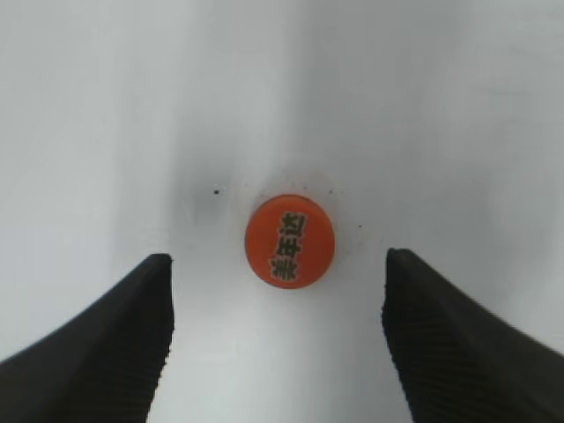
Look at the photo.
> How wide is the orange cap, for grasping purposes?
2.7 cm
